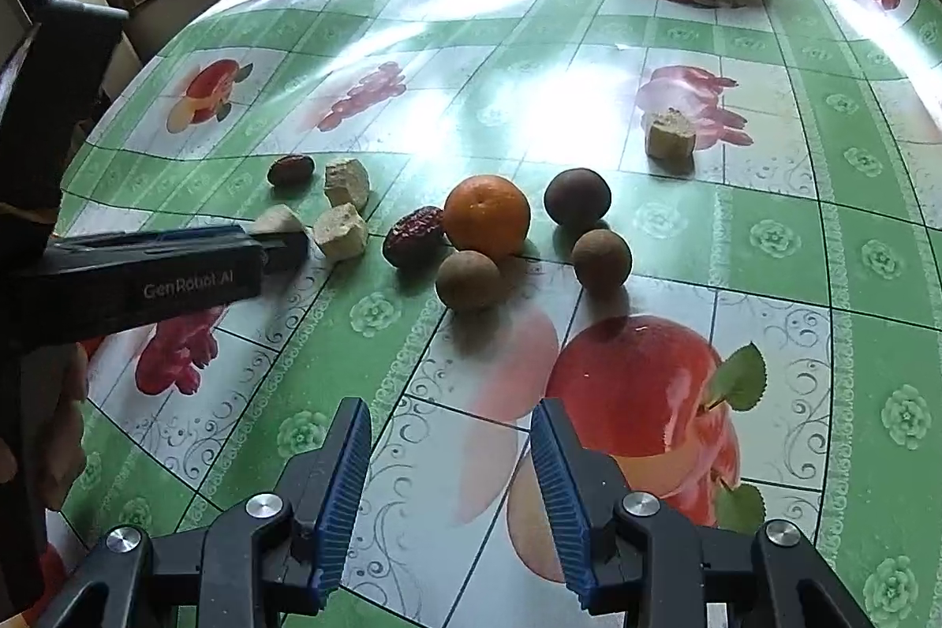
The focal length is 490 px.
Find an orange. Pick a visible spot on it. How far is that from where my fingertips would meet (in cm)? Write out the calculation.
Where the fingertips would meet: at (447, 424), depth ≈ 12.9 cm
Orange: at (484, 211), depth ≈ 17.5 cm
Forward = object depth − fingertip depth = 17.5 − 12.9 = 4.6 cm
Right of the fingertips ≈ 1.4 cm
Down from the fingertips ≈ -6.5 cm
Total distance = √(forward² + right² + down²) = √(4.6² + 1.4² + (-6.5)²) = 8.1 cm
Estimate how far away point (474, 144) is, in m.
0.246
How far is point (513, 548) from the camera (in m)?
0.124
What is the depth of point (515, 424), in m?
0.148
